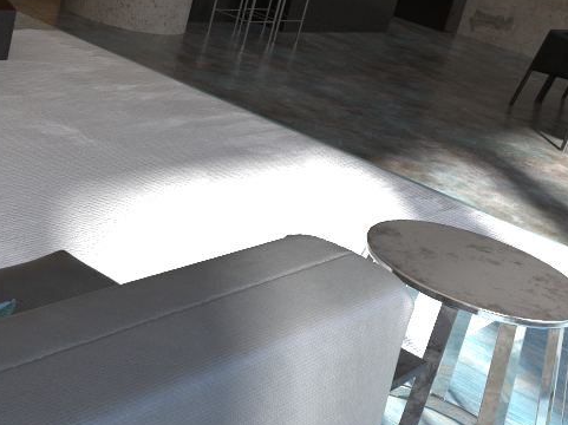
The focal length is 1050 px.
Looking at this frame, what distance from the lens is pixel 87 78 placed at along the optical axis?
4.63 metres

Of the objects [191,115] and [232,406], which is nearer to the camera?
[232,406]

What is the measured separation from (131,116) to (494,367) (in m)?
2.57

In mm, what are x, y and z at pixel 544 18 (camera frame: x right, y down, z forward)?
(3120, -2336, 12745)

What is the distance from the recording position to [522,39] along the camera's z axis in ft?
42.4

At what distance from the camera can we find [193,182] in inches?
144

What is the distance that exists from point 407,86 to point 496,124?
92cm

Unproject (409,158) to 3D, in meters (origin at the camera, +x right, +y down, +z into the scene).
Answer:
(0.78, -0.34, 6.69)

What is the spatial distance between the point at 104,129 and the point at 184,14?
4793 millimetres

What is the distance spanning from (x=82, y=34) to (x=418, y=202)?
4196mm

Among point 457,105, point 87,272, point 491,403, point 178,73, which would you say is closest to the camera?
point 87,272

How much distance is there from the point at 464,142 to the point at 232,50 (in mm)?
2139

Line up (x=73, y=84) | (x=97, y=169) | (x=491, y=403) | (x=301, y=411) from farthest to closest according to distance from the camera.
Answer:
(x=73, y=84)
(x=97, y=169)
(x=491, y=403)
(x=301, y=411)

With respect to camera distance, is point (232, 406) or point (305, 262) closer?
point (232, 406)

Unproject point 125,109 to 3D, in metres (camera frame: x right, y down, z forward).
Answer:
(-0.66, -0.43, 4.32)

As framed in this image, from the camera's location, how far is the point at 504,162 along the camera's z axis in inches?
287

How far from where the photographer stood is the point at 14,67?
14.7 ft

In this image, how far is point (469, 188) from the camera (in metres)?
6.40

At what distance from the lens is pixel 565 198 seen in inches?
266

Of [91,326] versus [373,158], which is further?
[373,158]

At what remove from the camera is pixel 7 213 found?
9.74 feet

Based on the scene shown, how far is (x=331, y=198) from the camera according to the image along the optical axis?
12.9 ft

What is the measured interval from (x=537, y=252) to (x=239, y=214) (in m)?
1.20
